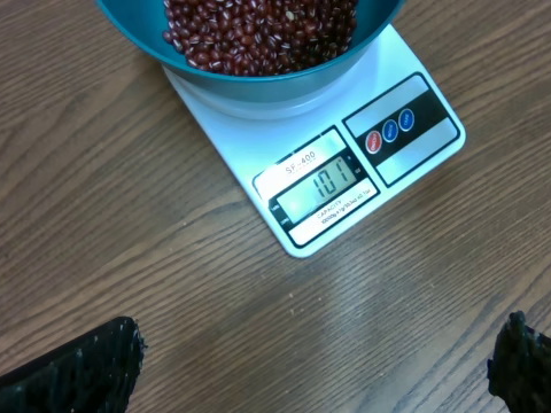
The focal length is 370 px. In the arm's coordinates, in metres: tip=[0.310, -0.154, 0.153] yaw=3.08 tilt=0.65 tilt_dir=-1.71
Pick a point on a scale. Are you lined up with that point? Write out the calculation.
Scale: pixel (326, 150)
Going straight down, the gripper lands at: (308, 301)
Error right in the picture ≈ 0.010 m
Error up in the picture ≈ 0.099 m
Picture right, in the arm's axes = (cos(yaw), sin(yaw)) = (cos(3.08), sin(3.08)) = (-0.998, 0.062)
Picture up, in the arm's axes = (-sin(yaw), cos(yaw)) = (-0.062, -0.998)
Move = error right * picture right + error up * picture up = 0.010 * (-0.998, 0.062) + 0.099 * (-0.062, -0.998) = (-0.016, -0.098) m
Goal = tip + move = (0.310, -0.154) + (-0.016, -0.098) = (0.294, -0.252) m
Distance to move = sqrt((-0.016)^2 + (-0.098)^2) = 0.099 m
Lined up (within 0.02 m)? 0.099 >= 0.02, so no
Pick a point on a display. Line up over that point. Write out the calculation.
Display: pixel (313, 193)
Going straight down, the gripper lands at: (308, 301)
Error right in the picture ≈ 0.002 m
Error up in the picture ≈ 0.070 m
Picture right, in the arm's axes = (cos(yaw), sin(yaw)) = (cos(3.08), sin(3.08)) = (-0.998, 0.062)
Picture up, in the arm's axes = (-sin(yaw), cos(yaw)) = (-0.062, -0.998)
Move = error right * picture right + error up * picture up = 0.002 * (-0.998, 0.062) + 0.070 * (-0.062, -0.998) = (-0.006, -0.070) m
Goal = tip + move = (0.310, -0.154) + (-0.006, -0.070) = (0.304, -0.224) m
Distance to move = sqrt((-0.006)^2 + (-0.070)^2) = 0.070 m
Lined up to begin with (within 0.02 m)? 0.070 >= 0.02, so no
